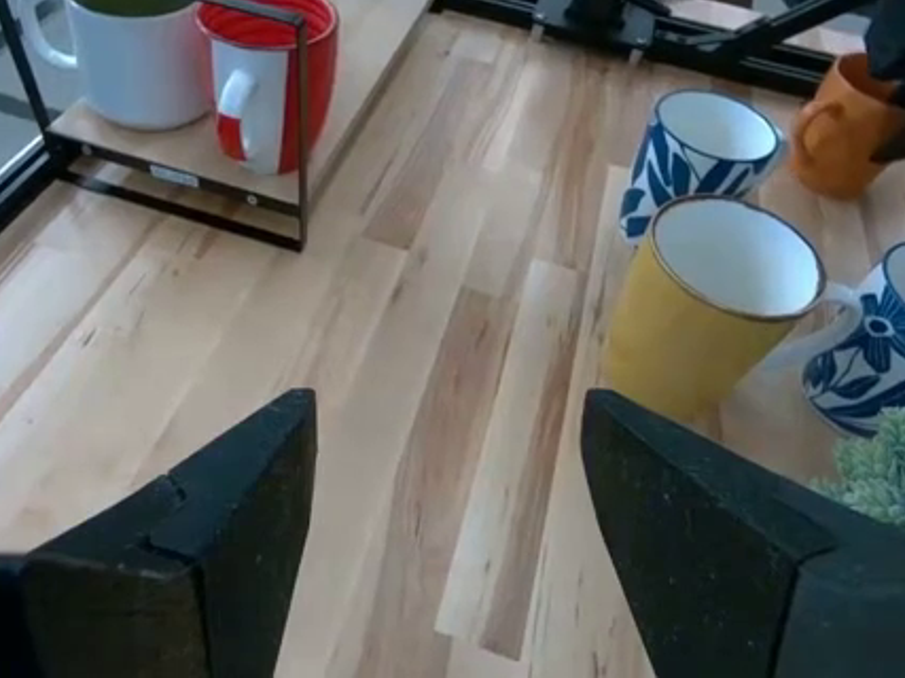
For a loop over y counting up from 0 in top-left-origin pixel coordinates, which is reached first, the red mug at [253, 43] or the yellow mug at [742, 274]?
the red mug
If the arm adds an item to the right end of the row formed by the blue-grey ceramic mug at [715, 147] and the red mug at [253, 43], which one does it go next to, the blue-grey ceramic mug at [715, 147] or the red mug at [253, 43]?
the blue-grey ceramic mug
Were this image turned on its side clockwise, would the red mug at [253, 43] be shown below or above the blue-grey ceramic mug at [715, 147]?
above
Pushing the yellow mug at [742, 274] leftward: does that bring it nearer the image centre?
yes
